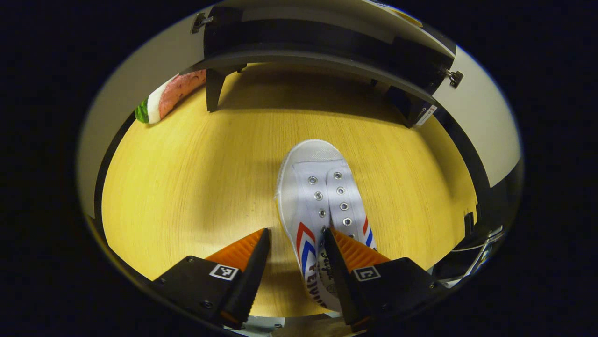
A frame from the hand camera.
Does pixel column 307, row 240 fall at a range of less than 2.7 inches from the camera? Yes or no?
no

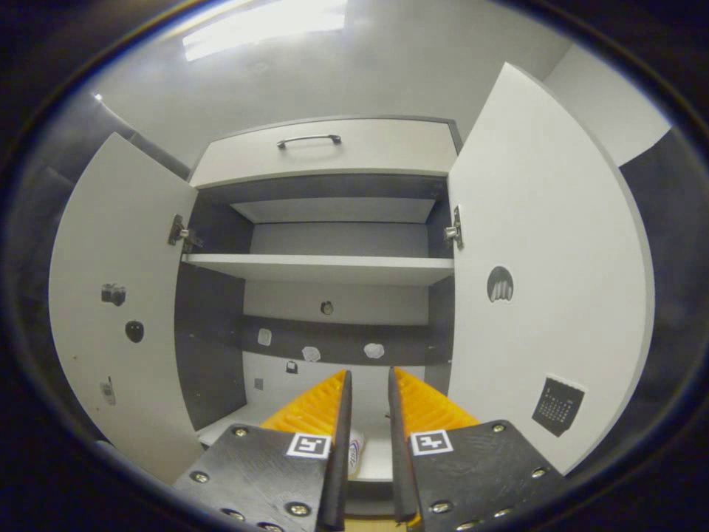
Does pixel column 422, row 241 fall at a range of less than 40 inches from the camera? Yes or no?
yes

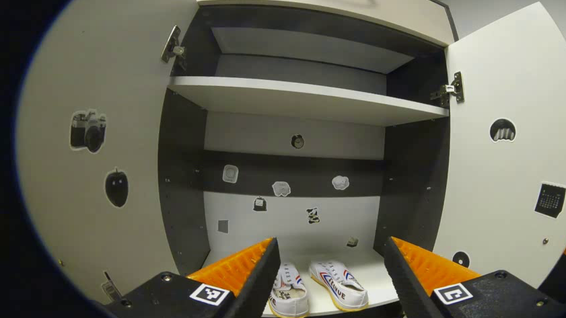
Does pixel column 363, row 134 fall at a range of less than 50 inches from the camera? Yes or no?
yes

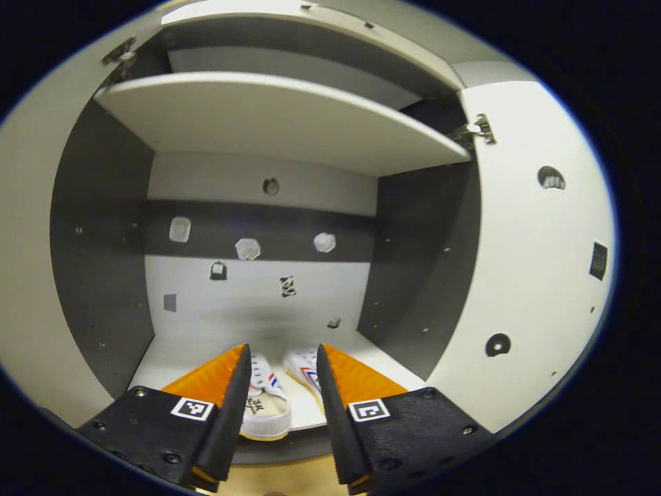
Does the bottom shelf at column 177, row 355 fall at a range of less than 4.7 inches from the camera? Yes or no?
no

